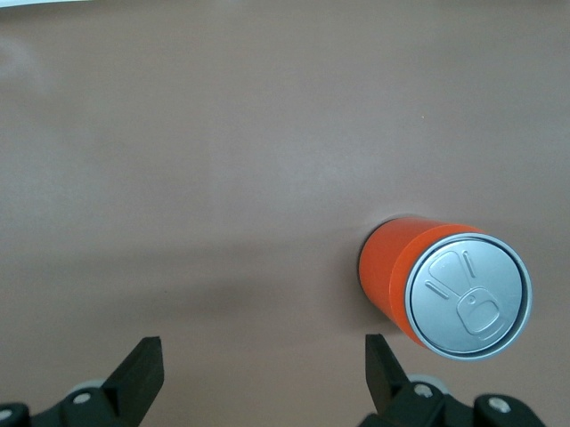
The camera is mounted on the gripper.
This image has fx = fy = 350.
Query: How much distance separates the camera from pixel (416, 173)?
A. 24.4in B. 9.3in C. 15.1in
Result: A.
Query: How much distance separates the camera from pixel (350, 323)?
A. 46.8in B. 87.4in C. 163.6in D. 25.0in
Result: D.
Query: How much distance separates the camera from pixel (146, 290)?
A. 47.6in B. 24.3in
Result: B.
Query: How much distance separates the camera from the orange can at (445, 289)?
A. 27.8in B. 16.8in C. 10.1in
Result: B.
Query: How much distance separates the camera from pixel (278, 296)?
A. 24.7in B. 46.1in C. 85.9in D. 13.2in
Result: A.
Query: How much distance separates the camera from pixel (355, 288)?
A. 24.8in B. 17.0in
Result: A.
